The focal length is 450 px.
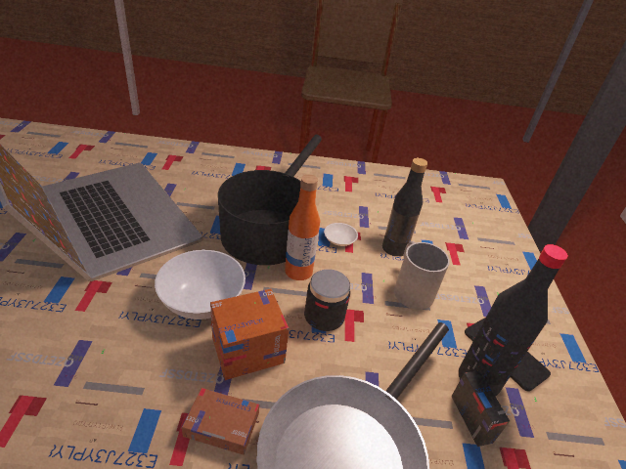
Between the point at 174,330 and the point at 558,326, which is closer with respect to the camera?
the point at 174,330

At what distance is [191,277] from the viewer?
88.5 centimetres

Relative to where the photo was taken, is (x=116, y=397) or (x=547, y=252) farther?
(x=116, y=397)

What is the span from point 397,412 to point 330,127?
95.50 inches

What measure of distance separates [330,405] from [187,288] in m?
0.356

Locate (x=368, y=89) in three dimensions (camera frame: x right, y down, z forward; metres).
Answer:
(0.278, -0.730, 2.255)

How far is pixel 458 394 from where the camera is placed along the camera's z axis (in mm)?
736

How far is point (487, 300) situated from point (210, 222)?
637 millimetres

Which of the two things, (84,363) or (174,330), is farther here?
(174,330)

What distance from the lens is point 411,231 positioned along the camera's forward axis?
0.980 m

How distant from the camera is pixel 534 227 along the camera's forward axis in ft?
6.704

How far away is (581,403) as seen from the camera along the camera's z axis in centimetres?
77.5

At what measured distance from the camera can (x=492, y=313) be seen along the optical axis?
686mm

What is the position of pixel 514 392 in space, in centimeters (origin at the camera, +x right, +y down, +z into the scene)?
(35.0, 27.4, 77.8)

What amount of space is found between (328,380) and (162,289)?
1.139 feet

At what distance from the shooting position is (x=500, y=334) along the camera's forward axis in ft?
2.214

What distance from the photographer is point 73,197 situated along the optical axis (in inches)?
41.14
